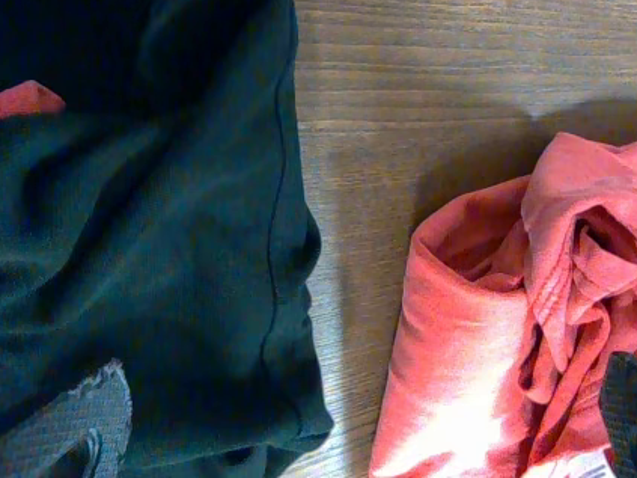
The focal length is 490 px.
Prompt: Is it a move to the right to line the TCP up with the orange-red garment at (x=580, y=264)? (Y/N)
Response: Y.

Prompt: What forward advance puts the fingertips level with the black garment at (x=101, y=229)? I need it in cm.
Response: Approximately 4.4 cm.

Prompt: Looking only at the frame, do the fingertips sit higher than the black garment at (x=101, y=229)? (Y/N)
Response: N.

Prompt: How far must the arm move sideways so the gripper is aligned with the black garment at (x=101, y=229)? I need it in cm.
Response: Estimate: 7.1 cm to the left.

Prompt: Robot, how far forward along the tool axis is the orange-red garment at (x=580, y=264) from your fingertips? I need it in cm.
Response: The orange-red garment at (x=580, y=264): 8.2 cm.

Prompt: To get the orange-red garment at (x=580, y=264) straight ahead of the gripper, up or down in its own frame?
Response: It's down.

